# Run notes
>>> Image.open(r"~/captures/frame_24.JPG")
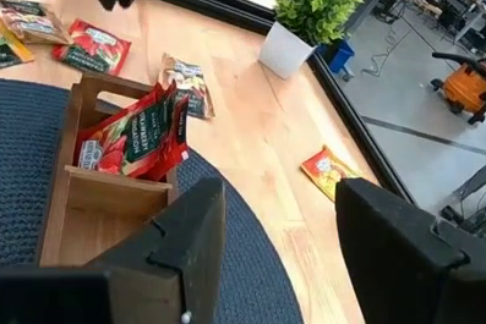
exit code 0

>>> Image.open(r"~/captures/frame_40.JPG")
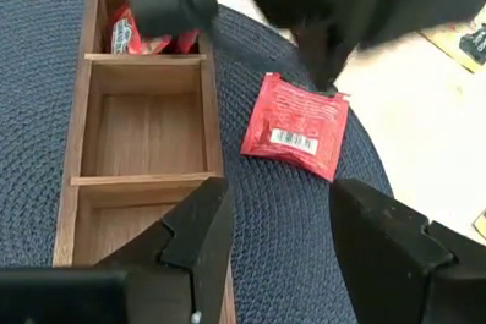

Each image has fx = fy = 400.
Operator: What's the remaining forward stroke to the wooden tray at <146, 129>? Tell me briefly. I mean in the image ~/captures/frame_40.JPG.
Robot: Looks like 13.4 cm.
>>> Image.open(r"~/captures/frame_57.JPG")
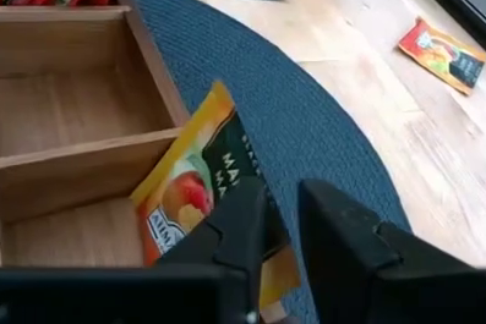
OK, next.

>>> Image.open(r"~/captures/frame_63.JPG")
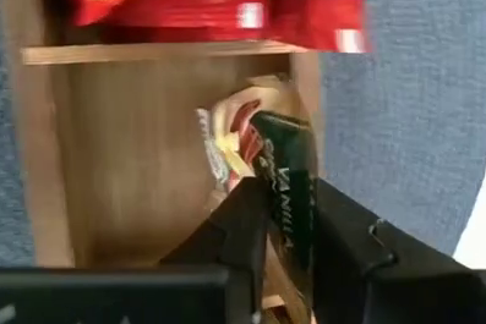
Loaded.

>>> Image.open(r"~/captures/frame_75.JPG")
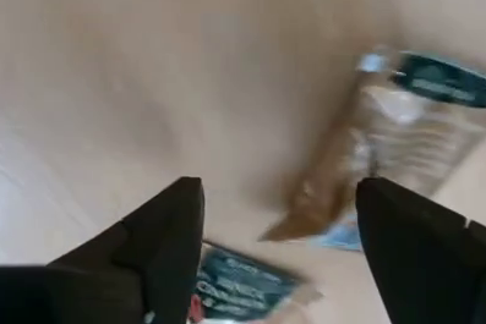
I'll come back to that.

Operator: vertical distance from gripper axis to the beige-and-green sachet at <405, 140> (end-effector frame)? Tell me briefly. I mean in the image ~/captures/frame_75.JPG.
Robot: The beige-and-green sachet at <405, 140> is 0.5 cm up.
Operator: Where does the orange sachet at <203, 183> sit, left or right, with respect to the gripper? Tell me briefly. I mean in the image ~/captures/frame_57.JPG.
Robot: Left, I think.
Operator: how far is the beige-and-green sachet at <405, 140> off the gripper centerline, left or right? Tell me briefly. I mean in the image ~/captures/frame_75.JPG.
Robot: 4.2 cm right, roughly.
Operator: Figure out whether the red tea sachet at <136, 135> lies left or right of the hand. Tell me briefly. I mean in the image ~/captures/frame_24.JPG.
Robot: Left, judging by the image.
